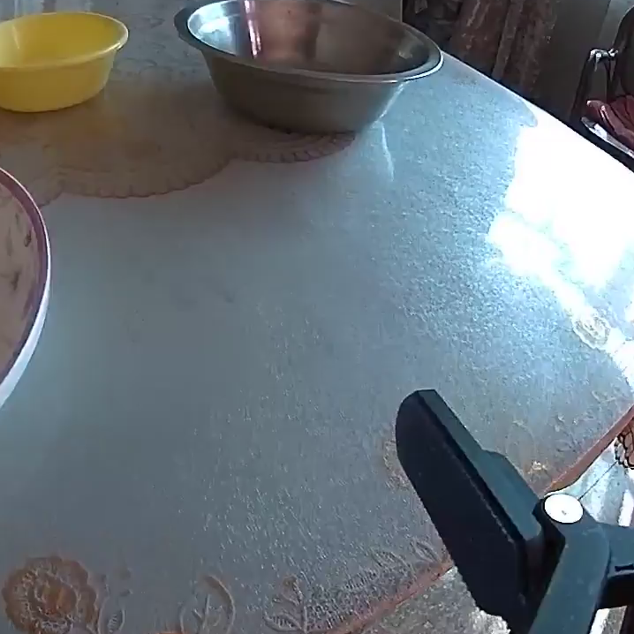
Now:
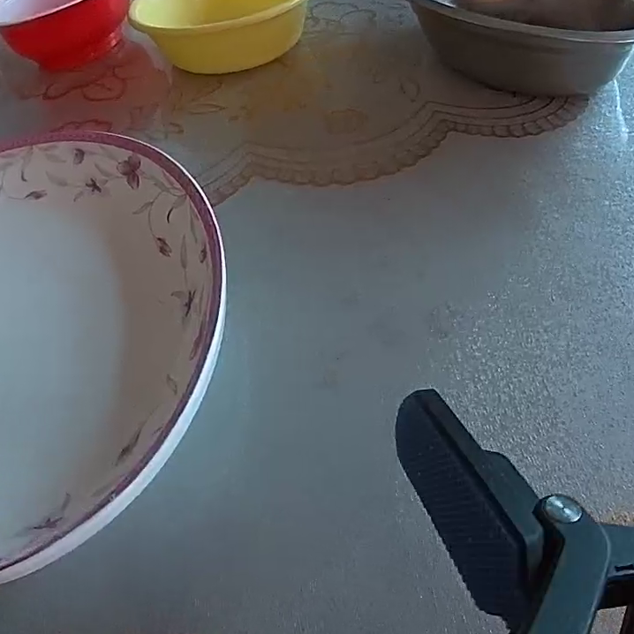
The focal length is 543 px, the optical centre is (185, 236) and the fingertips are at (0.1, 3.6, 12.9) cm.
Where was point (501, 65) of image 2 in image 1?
[280, 105]
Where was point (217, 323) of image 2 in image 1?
[44, 291]
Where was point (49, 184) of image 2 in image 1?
out of view
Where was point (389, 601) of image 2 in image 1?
[221, 503]
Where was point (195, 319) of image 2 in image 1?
[23, 290]
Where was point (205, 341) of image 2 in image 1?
[34, 304]
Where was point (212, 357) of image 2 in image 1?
[41, 317]
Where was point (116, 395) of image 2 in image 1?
out of view
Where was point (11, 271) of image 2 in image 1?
out of view
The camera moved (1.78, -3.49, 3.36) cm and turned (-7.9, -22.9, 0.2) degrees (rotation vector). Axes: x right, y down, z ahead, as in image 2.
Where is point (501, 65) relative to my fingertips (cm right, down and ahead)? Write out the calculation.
Match in image 1: (280, 105)
Lens distortion: too large to triangulate
Depth ~ 21.3 cm
Right of the camera ~ 14.8 cm
Down from the camera ~ -8.0 cm
From the fingertips = (right, down, depth) - fingertips = (14.8, -8.0, 21.3) - (0.1, 3.6, 12.9) = (14.7, -11.6, 8.4) cm
Between the fingers? no
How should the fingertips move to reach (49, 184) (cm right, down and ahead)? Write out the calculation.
Match in image 1: out of view, so can't triangulate
Depth ~ 25.3 cm
Right of the camera ~ -6.5 cm
Down from the camera ~ -2.4 cm
From the fingertips = (right, down, depth) - fingertips = (-6.5, -2.4, 25.3) - (0.1, 3.6, 12.9) = (-6.6, -6.0, 12.4) cm
Between the fingers? no
